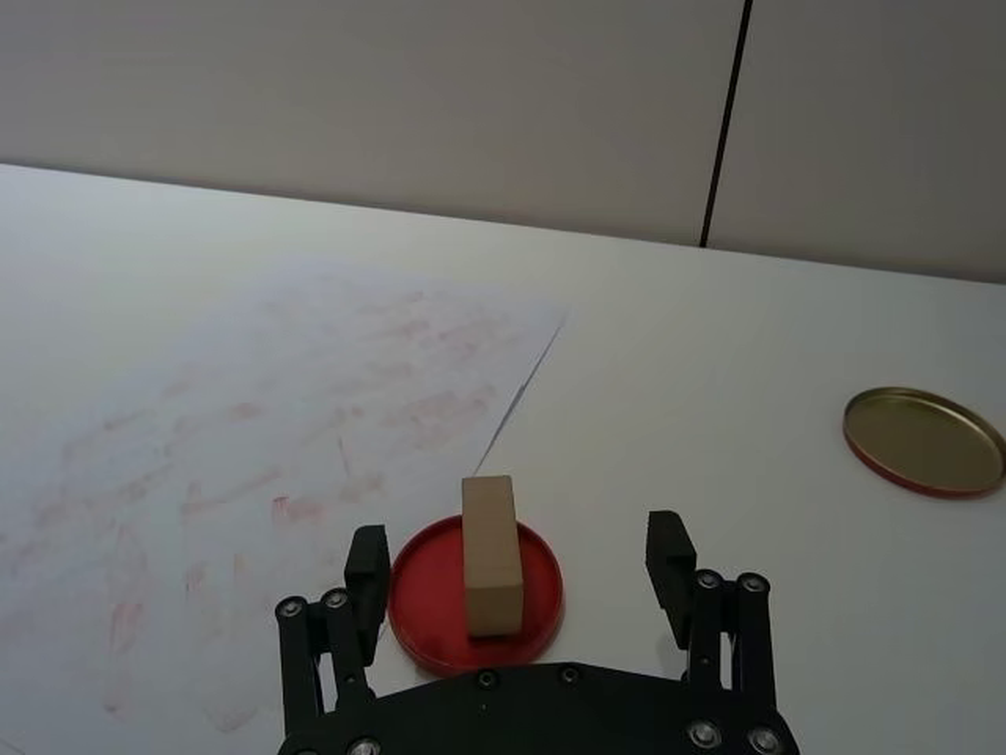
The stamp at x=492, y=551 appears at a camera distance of 20.8 centimeters.
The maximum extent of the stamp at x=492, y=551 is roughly 5.6 centimeters.
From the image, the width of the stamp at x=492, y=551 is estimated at 1.8 centimeters.
